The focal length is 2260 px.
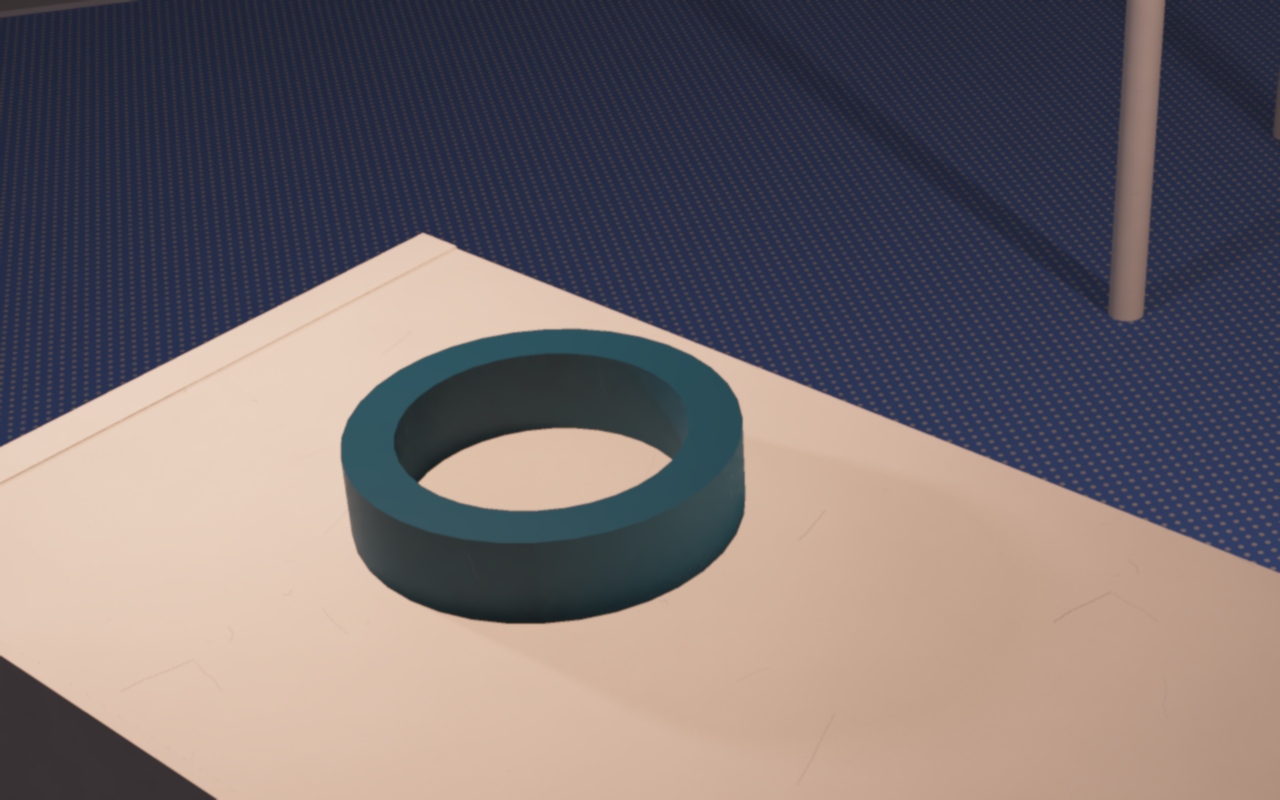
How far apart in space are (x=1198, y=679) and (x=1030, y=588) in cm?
5.0

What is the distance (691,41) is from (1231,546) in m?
1.011

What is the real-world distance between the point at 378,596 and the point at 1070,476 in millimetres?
1126

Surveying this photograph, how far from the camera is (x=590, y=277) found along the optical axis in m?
1.925

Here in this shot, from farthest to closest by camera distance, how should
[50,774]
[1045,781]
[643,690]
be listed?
[50,774] → [643,690] → [1045,781]

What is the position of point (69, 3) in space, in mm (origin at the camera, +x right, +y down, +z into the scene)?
(-641, -446, 2540)

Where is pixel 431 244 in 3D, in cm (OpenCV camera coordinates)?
(-6.7, -5.0, 72.4)

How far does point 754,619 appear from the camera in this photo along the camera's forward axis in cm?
54.6

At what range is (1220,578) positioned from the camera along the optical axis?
0.549 m

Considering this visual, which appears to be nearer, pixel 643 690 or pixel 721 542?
pixel 643 690

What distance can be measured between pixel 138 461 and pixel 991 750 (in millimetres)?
256

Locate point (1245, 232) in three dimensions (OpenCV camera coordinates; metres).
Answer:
(0.517, -0.143, 1.930)

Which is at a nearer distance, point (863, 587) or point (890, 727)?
point (890, 727)

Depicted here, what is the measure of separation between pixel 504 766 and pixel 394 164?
1.678 metres

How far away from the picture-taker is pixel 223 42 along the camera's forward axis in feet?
7.976

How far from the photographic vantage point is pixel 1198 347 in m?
1.770

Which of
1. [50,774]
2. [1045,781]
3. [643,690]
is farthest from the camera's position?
[50,774]

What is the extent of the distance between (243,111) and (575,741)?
1.837 meters

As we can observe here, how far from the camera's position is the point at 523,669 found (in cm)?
53.4

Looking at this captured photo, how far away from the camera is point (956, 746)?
502 millimetres

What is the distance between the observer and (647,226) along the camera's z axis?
200.1 cm

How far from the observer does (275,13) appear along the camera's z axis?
98.28 inches
